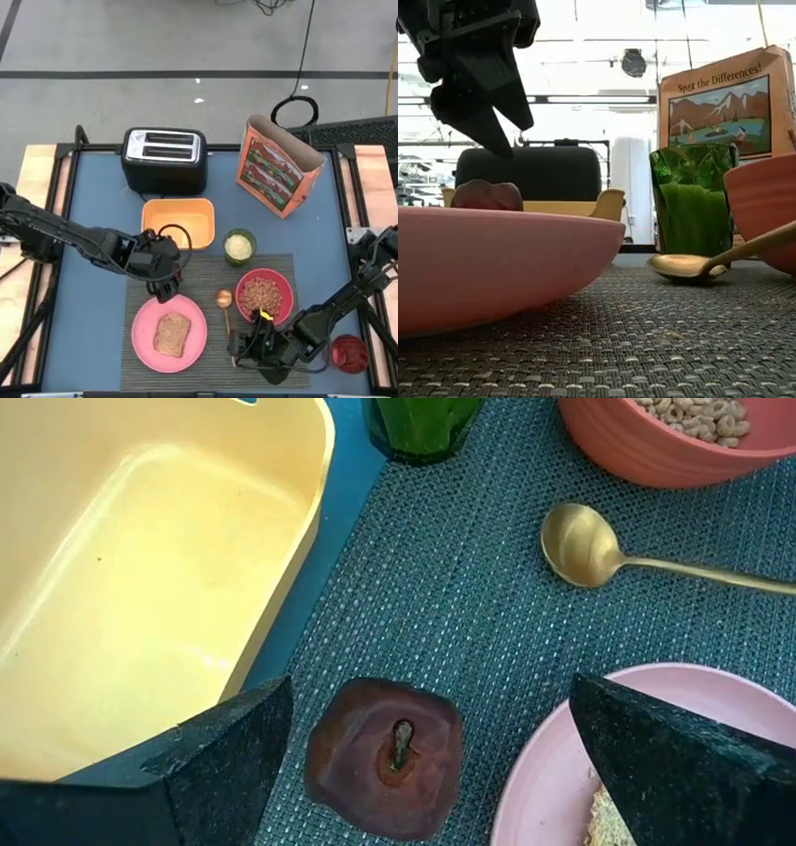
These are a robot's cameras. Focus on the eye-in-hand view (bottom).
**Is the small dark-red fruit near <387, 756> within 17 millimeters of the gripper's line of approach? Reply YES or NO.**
NO.

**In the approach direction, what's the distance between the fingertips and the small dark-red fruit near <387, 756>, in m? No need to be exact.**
0.02 meters from the fingertips.

